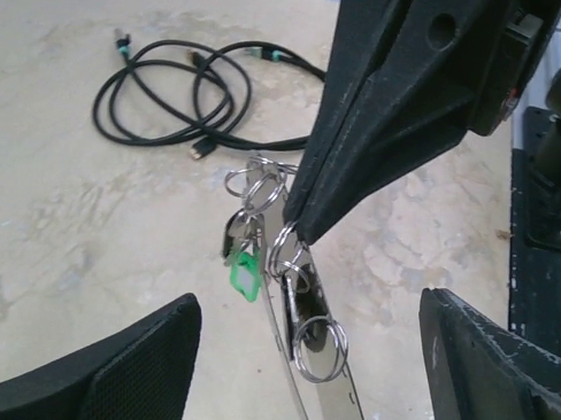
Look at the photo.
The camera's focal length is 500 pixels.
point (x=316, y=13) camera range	66.0 centimetres
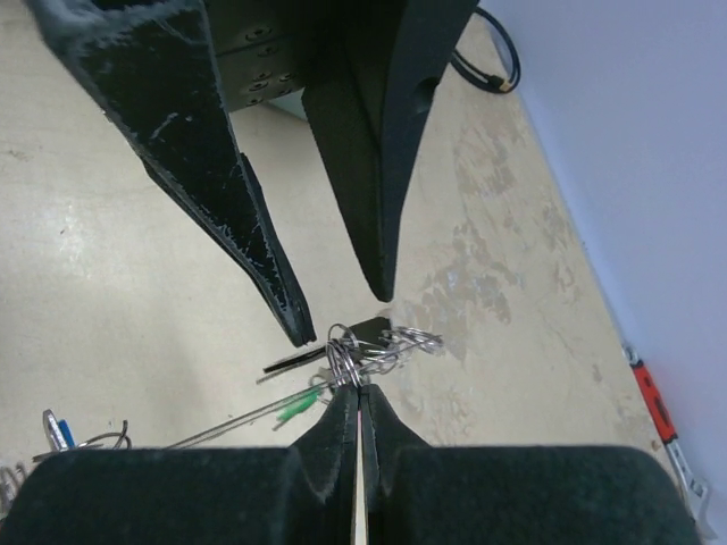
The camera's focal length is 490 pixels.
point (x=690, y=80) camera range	56.3 centimetres
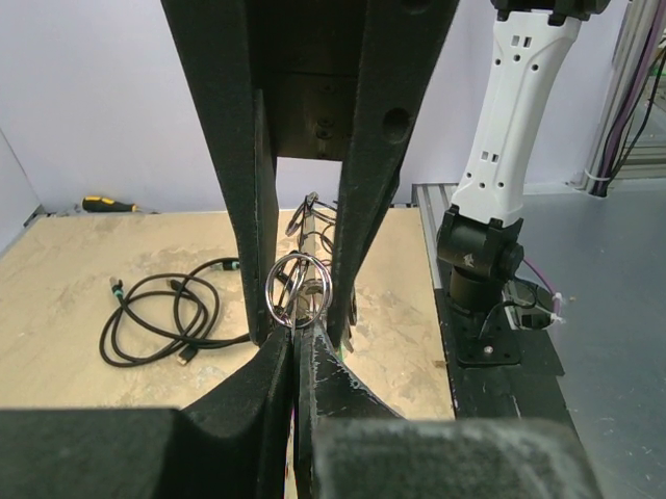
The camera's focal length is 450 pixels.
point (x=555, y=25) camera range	37.8 centimetres
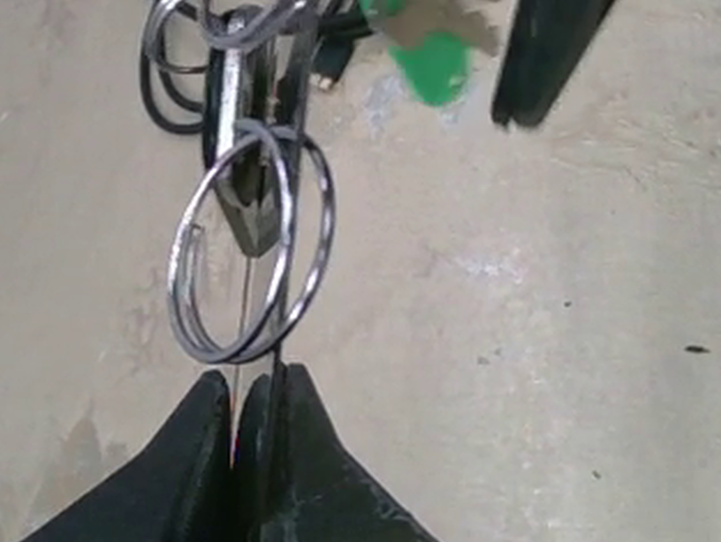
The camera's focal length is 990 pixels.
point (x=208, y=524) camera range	9.4 centimetres
